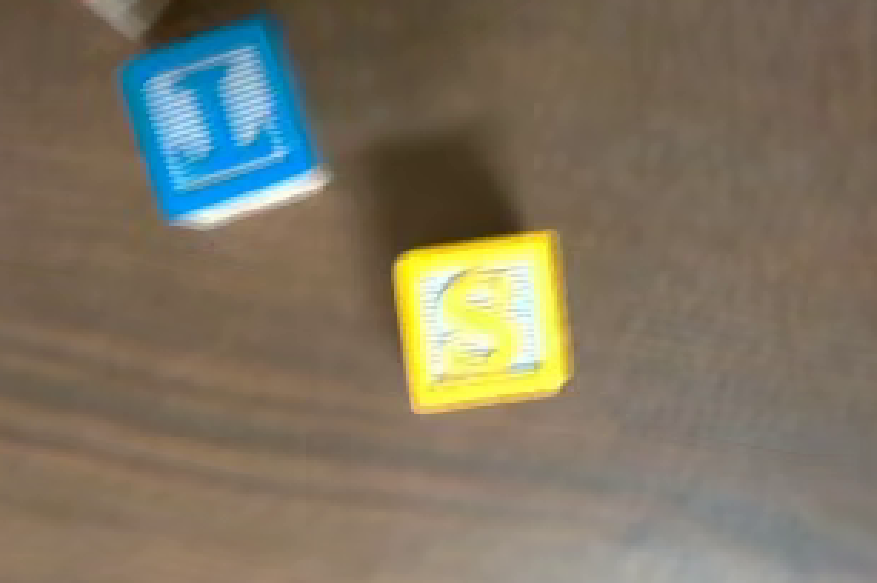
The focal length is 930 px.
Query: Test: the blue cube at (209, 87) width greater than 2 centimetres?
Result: Yes
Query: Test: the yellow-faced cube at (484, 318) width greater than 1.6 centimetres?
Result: Yes
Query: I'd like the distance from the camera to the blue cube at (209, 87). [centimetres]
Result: 17.3 centimetres
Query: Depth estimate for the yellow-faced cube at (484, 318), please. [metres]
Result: 0.181 metres
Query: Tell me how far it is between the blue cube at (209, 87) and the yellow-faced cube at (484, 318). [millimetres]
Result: 67 millimetres
